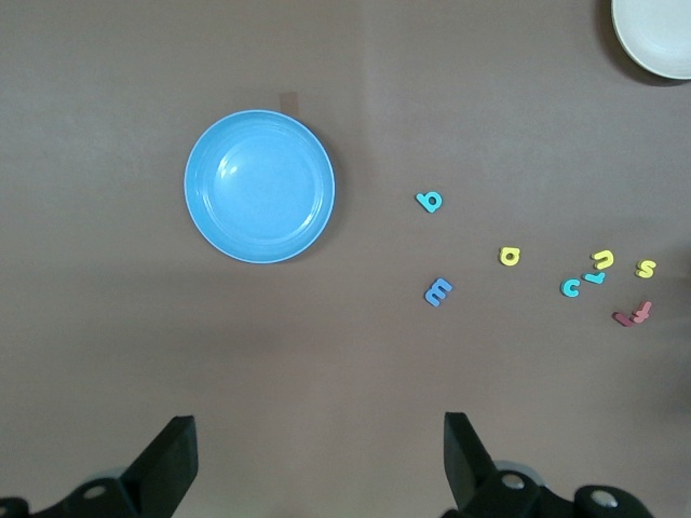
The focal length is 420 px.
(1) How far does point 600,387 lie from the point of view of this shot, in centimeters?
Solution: 60.5 centimeters
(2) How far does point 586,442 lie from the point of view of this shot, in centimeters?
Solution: 62.0 centimeters
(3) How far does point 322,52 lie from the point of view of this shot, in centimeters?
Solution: 53.8 centimeters
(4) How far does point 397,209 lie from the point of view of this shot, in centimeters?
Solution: 56.9 centimeters
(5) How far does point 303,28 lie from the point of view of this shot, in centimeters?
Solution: 53.3 centimeters
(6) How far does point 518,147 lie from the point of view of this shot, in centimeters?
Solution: 55.1 centimeters
